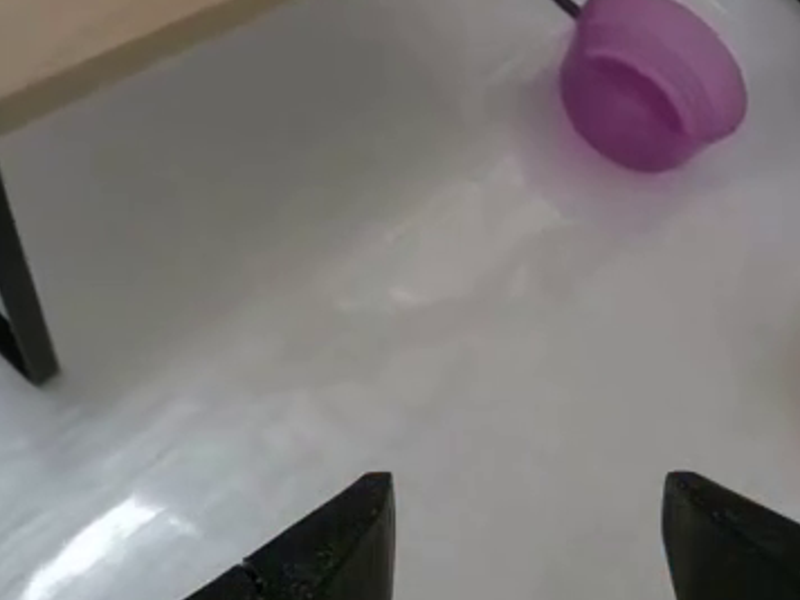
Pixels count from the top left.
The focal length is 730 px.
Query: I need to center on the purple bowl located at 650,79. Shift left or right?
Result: For alignment with the purple bowl located at 650,79, the direction of travel is right.
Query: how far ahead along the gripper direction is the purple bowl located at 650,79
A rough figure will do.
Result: The remaining forward travel before the fingers are even with the purple bowl located at 650,79 is 41 cm.
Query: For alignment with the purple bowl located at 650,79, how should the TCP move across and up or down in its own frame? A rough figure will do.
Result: To line the gripper up with the purple bowl located at 650,79 in its own frame, it should move 11 cm right and 8 cm up.
